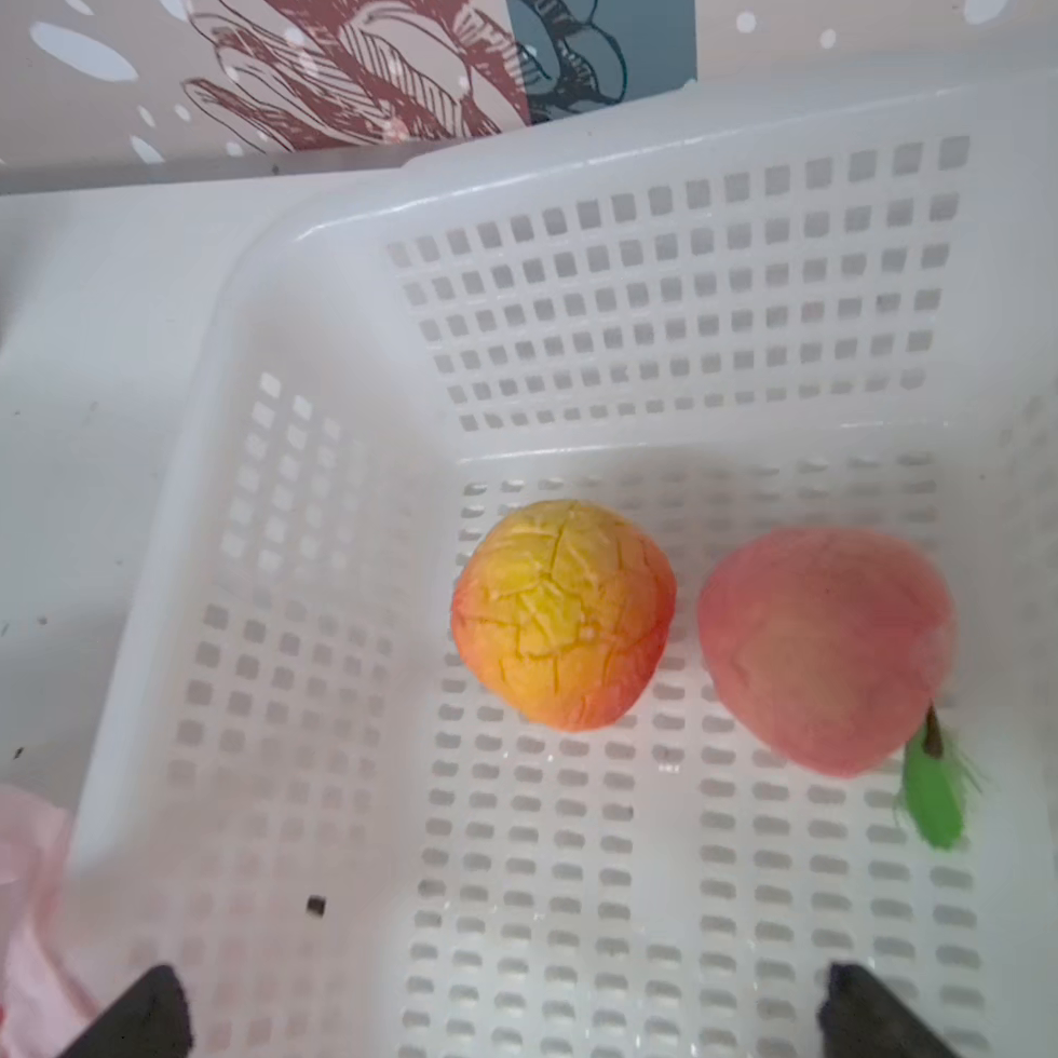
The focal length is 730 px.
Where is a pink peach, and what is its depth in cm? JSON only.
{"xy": [821, 645], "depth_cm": 18.0}
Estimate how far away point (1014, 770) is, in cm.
20.6
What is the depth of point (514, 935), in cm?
23.8
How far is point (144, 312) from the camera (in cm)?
41.2
